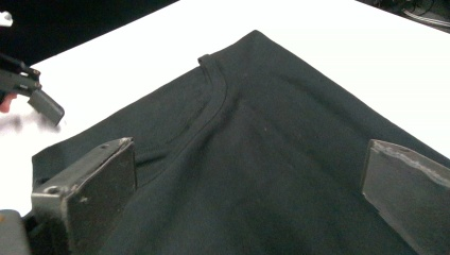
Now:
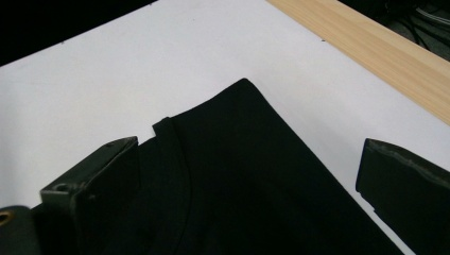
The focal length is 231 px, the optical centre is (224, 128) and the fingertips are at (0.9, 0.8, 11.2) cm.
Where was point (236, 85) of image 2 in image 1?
[249, 35]
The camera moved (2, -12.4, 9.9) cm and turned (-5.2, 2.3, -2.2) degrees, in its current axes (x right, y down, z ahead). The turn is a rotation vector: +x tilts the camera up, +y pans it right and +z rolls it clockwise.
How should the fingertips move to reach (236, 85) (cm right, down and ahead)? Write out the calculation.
In image 1: (249, 35)
Lens distortion: small
Corrected for the turn = (249, 35) rotated by (5.2, -2.3, 2.2) degrees = (245, 11)
Shift in y = 11 - 85 = -74 px
Pixels from centre = 11 - 128 = -117 px
Depth = (focal length * move down - pixels from centre * move ahead) / shift = (231 * (-12.4) - (-117) * 9.9) / (-74) = (-2864.4 - (-1158.3)) / (-74) = -1706.1 / (-74) = 23.1 cm
Right of the camera = (x - centre x) * depth / focal length = (236 - 224) * 23.1 / 231 = 1.2 cm
Down from the camera = (y - centre y) * depth / focal length = (85 - 128) * 23.1 / 231 = -4.3 cm
From the fingertips = (right, down, depth) - fingertips = (1.2, -4.3, 23.1) - (0.9, 0.8, 11.2) = (0.3, -5.1, 11.9) cm
Is that point where the fingertips would close? no
